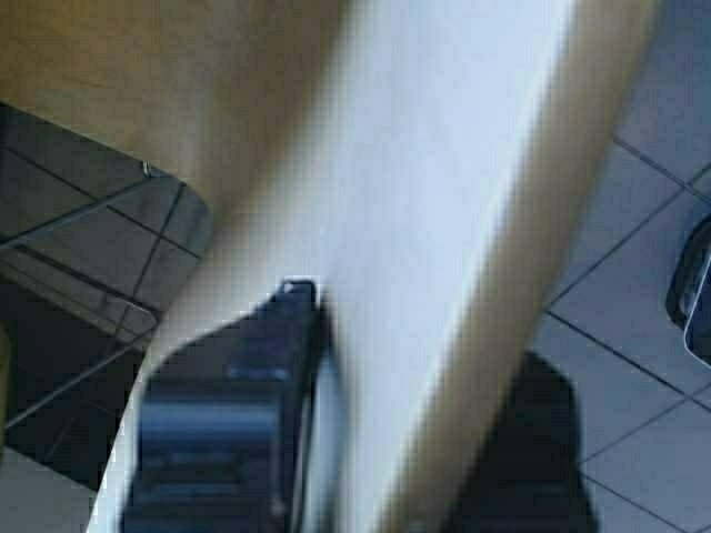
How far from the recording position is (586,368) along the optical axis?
1131 mm

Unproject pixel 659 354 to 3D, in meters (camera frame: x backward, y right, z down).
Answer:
(-1.090, 0.417, 0.167)

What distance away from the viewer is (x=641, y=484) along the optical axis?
1.28 m

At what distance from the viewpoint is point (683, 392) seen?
1.13 meters

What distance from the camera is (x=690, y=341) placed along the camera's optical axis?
1.04 metres

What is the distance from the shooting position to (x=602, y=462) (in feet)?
4.14

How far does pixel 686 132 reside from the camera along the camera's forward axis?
2.889 feet

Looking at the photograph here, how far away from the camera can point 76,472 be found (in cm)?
144.7

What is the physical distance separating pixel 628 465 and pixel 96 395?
1.00 meters

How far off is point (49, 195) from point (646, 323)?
0.91 meters

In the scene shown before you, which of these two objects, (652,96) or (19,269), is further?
(19,269)

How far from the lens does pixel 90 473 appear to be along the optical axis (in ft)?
4.79

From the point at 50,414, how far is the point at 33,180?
612mm

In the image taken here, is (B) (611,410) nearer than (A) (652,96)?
No

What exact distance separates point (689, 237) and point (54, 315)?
1039 millimetres

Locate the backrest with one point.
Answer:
[444,168]

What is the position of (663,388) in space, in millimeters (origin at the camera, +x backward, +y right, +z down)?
(-1130, 440, 226)
